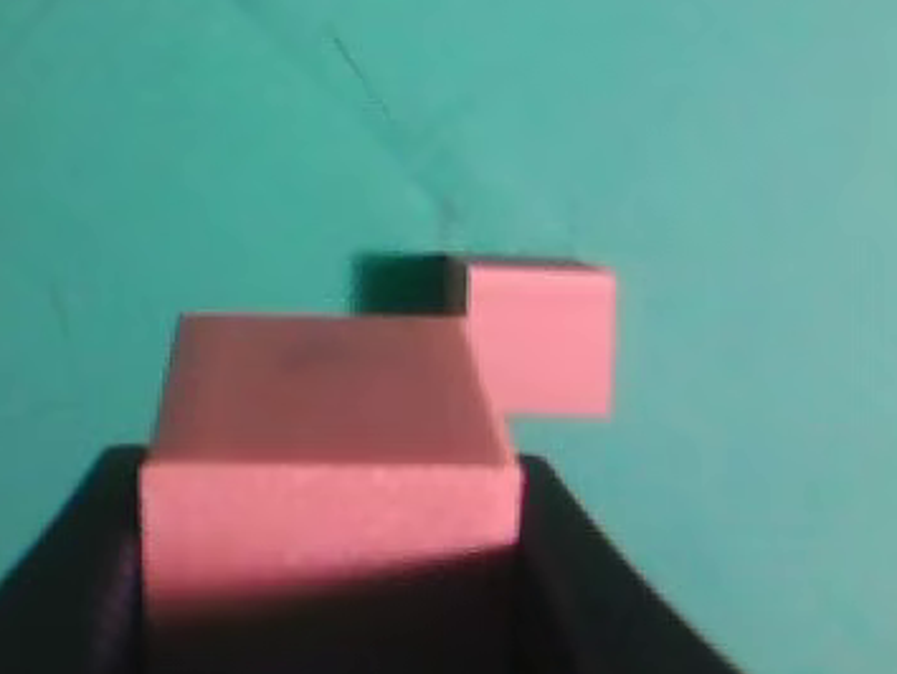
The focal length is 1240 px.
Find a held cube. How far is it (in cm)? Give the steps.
Location: (543, 335)
Edge pixels: (539, 264), (539, 414)
Apparent size = 414 - 264 = 150 px
True size ~ 3.0 cm
Depth = focal length * true size / apparent size = 1240 * 3.0 / 150 = 24.8 cm
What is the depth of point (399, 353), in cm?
12.2
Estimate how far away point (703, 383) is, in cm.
28.4
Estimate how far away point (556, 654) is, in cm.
8.5
